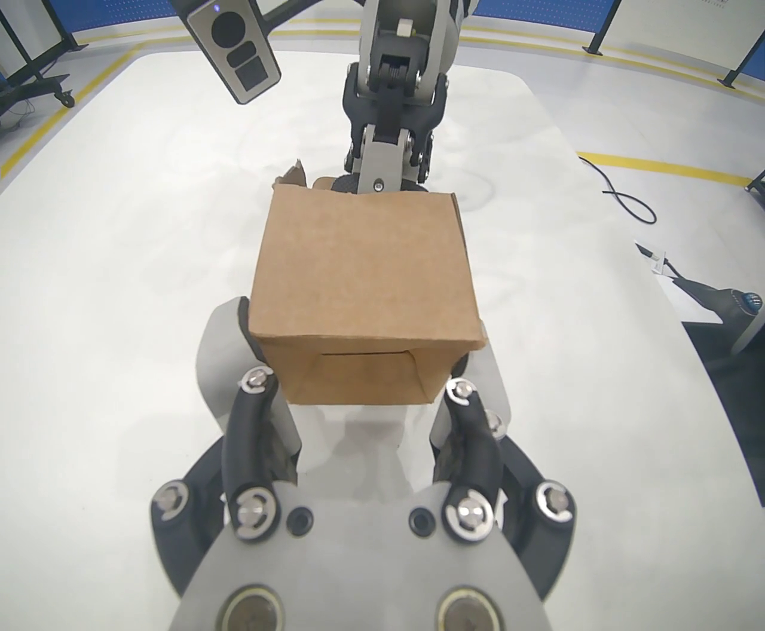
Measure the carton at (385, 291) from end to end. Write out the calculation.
Physical size ≈ 7.7 cm
Edge pixels: (251, 291), (474, 291)
Size in pixels = 474 − 251 = 223 px
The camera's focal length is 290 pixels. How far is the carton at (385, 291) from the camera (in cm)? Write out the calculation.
Depth = focal length × physical size ÷ size in pixels = 290 × 7.7 ÷ 223 = 10.0 cm
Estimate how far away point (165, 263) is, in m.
0.204
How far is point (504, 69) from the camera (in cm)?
188.2
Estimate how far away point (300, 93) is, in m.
0.343
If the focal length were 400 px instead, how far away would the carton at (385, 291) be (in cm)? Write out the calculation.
Depth = focal length × physical size ÷ size in pixels = 400 × 7.7 ÷ 223 = 13.8 cm
